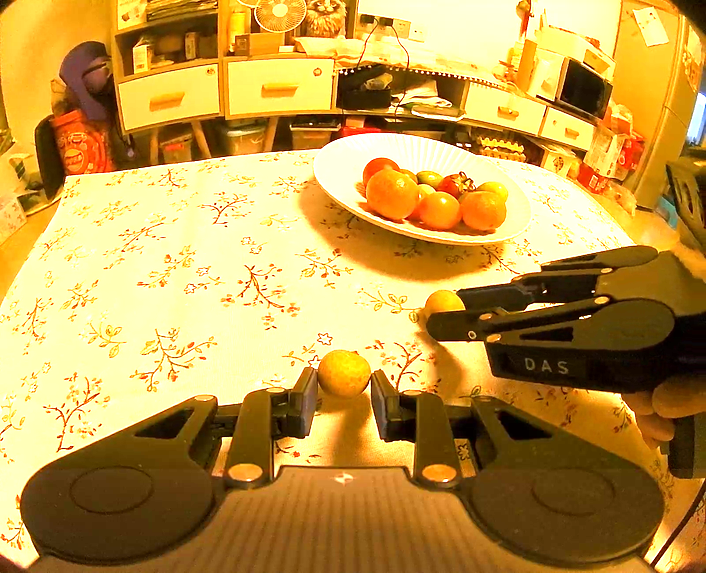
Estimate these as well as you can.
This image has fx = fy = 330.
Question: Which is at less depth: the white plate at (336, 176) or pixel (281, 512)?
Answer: Pixel (281, 512).

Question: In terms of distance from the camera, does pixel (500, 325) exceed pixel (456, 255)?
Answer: Nope.

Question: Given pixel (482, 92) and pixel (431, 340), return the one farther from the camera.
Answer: Pixel (482, 92).

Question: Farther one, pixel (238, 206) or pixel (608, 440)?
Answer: Pixel (238, 206).

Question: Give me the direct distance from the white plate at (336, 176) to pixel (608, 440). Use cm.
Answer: 26.3 cm.

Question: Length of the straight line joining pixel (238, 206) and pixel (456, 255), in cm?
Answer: 17.3 cm.

